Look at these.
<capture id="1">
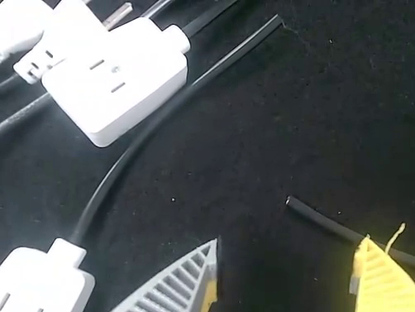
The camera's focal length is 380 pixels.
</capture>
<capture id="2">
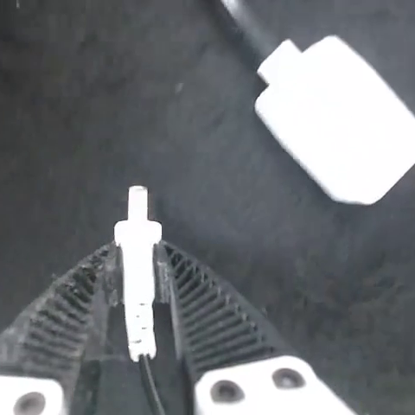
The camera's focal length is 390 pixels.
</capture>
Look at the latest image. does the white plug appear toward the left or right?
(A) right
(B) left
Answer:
(A)
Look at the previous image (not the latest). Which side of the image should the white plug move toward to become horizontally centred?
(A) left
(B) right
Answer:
(B)
